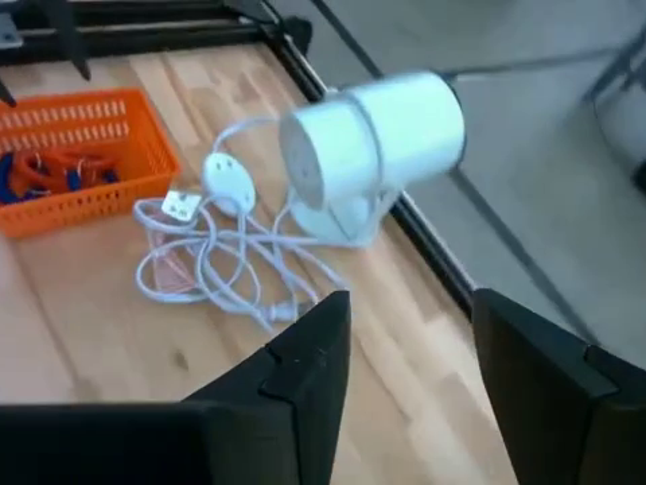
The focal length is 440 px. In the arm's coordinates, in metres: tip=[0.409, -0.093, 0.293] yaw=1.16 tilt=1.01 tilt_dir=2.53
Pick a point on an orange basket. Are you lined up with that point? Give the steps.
Orange basket: at (102, 121)
Where the gripper would land if lowered vertically: (278, 478)
Gap right in the image ≈ -0.216 m
Gap up in the image ≈ 0.293 m
Image right, in the arm's axes = (cos(yaw), sin(yaw)) = (cos(1.16), sin(1.16)) = (0.399, 0.917)
Image up, in the arm's axes = (-sin(yaw), cos(yaw)) = (-0.917, 0.399)
Move = gap right × image right + gap up × image up = -0.216 × (0.399, 0.917) + 0.293 × (-0.917, 0.399) = (-0.355, -0.081) m
Target = tip + move = (0.409, -0.093) + (-0.355, -0.081) = (0.054, -0.174) m
Distance to move = √((-0.355)² + (-0.081)²) = 0.364 m
Lined up (within 0.02 m)? 0.364 ≥ 0.02, so no
